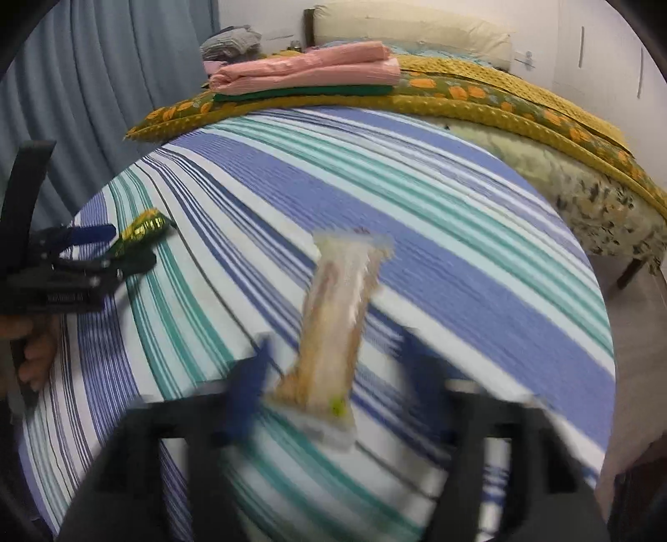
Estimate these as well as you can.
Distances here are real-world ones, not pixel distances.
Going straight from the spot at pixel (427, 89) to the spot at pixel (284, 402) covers 509 mm.
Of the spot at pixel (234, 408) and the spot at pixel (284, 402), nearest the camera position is the spot at pixel (234, 408).
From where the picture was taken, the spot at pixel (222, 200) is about 212 mm away.
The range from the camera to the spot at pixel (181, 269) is 164 mm.
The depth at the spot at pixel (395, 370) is 117 mm.
